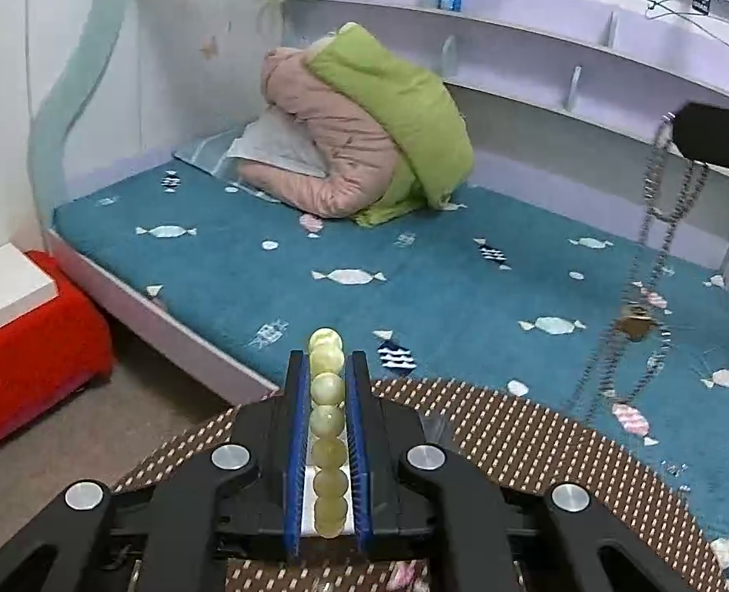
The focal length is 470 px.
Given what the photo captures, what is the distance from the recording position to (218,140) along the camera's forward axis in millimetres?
1577

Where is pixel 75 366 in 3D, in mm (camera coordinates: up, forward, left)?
(-208, 1096, 770)

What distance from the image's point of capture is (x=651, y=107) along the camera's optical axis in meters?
1.236

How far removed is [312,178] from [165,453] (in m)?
1.074

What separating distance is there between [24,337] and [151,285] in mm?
362

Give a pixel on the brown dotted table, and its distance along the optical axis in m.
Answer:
(557, 445), 0.432 m

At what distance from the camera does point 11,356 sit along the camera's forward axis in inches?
35.33

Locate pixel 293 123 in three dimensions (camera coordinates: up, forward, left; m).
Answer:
(0.519, 1.350, 0.211)

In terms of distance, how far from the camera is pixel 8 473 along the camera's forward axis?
35.63 inches

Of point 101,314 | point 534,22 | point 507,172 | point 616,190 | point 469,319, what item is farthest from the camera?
point 507,172

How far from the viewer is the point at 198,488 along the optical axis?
0.223ft

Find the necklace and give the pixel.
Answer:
[646,291]

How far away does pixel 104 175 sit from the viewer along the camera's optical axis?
1.311 metres

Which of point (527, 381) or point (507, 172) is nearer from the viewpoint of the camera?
point (527, 381)

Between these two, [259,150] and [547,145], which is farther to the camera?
[547,145]

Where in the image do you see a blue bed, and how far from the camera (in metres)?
(403, 275), 1.168 metres

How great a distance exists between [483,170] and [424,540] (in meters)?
1.741

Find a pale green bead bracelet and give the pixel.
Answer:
(328, 429)

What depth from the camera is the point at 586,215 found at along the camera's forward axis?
1.553 meters

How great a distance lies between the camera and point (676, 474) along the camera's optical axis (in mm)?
699

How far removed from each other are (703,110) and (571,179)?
158.5cm
